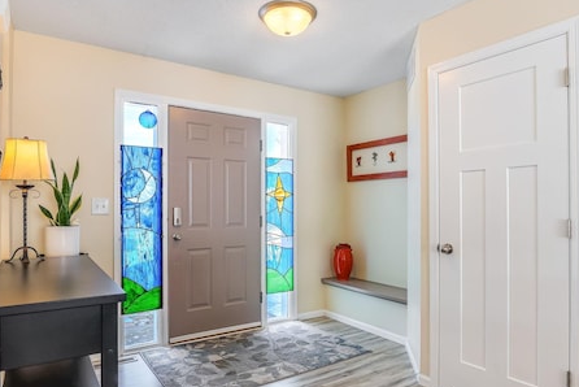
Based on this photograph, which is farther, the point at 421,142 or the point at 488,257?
the point at 421,142

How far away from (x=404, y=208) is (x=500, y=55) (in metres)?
1.72

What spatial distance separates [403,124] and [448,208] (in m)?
1.48

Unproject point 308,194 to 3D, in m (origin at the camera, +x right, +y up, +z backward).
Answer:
(0.19, -0.01, -4.17)

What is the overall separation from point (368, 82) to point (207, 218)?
6.50ft

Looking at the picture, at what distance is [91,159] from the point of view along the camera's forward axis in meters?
3.01

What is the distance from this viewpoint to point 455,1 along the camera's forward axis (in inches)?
95.5

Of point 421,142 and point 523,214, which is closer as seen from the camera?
point 523,214

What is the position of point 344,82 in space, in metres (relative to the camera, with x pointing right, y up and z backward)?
(0.52, 1.05, -3.93)

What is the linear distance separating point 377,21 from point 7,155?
235 cm

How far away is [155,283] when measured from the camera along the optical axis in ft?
10.7

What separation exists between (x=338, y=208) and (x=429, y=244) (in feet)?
6.00

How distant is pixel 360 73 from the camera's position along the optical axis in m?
3.67

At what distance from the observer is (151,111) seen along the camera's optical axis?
3310 mm

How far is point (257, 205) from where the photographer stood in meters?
3.84

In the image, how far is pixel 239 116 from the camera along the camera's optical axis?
3.75 meters

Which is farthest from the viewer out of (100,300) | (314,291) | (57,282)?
(314,291)

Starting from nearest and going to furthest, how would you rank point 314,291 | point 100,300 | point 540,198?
point 100,300
point 540,198
point 314,291

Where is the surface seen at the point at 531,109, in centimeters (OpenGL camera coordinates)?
(122, 42, -211)

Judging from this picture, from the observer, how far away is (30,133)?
2.78 metres

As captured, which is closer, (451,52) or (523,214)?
(523,214)

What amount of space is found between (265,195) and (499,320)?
2.28 meters

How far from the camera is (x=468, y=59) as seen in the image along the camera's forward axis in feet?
7.89
